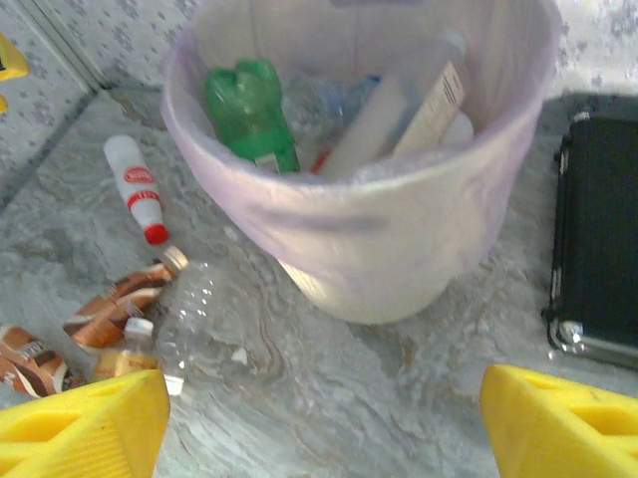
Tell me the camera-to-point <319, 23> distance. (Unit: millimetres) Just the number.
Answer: 374
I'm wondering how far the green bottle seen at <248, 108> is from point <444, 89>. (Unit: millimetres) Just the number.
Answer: 152
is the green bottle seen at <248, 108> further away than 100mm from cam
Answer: yes
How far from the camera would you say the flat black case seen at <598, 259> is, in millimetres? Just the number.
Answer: 394
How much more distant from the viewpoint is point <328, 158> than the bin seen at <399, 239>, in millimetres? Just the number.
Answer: 70
